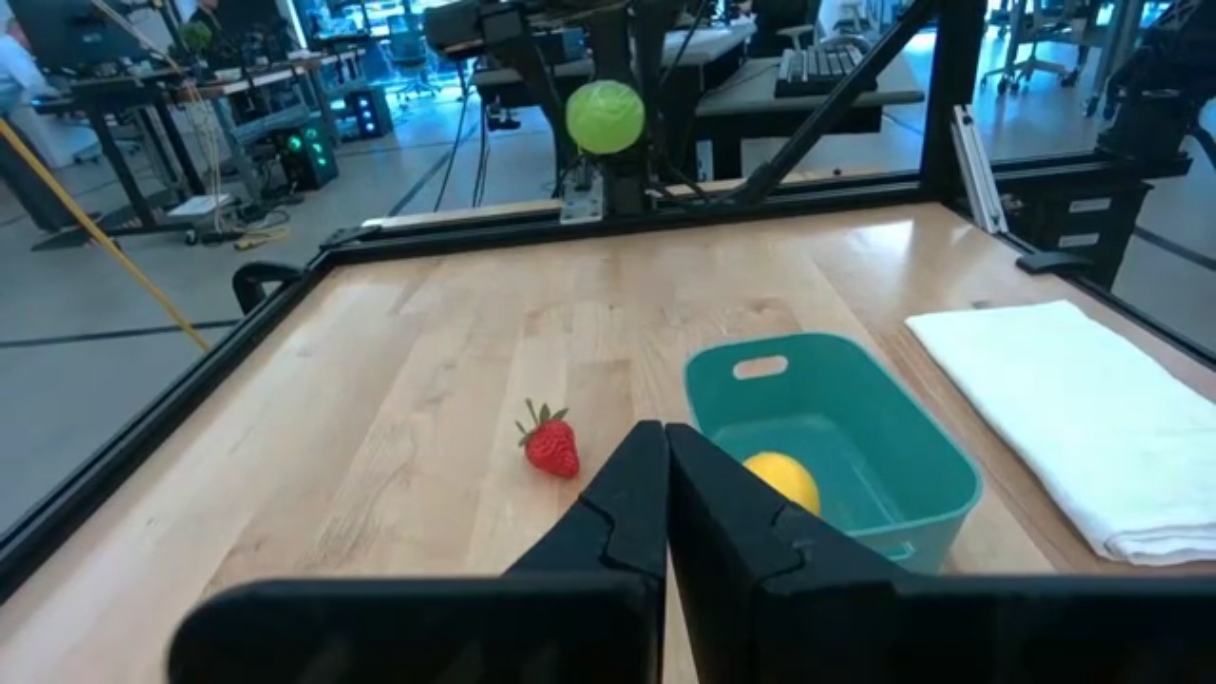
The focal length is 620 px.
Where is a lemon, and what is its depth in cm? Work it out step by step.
Location: (779, 466)
Edge pixels: (756, 454), (820, 500)
Apparent span = √((820 − 756)² + (500 − 454)²) = 79 px
Real span ≈ 3.6 cm
Distance from the camera = focal length × real span ÷ apparent span = 620 × 3.6 ÷ 79 = 28.3 cm
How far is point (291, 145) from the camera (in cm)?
422.5
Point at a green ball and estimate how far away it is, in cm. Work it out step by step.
Location: (605, 113)
Edge pixels: (567, 116), (643, 116)
Apparent span = 643 − 567 = 76 px
Real span ≈ 4.5 cm
Distance from the camera = focal length × real span ÷ apparent span = 620 × 4.5 ÷ 76 = 36.7 cm
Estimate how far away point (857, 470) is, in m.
0.341
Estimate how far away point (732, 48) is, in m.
1.265
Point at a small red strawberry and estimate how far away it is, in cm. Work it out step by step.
Location: (551, 449)
Edge pixels: (519, 444), (572, 434)
Apparent span = √((572 − 519)² + (444 − 434)²) = 54 px
Real span ≈ 3.3 cm
Distance from the camera = focal length × real span ÷ apparent span = 620 × 3.3 ÷ 54 = 37.9 cm
